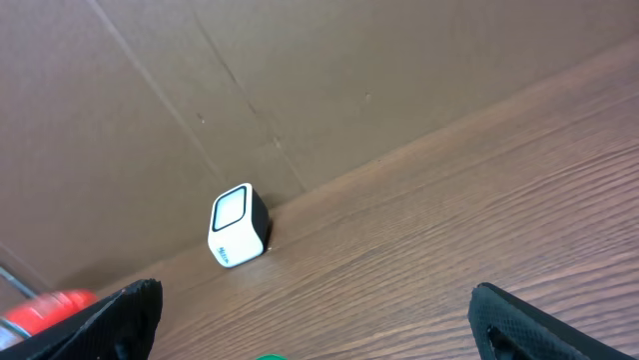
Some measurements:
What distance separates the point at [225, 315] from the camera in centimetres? 45.1 cm.
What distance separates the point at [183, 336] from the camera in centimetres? 45.9 cm.
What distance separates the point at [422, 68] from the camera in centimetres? 54.6 cm.
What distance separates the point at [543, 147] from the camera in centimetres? 40.0 cm.
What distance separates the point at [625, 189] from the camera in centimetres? 29.3 cm.
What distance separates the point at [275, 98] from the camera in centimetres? 58.8 cm.
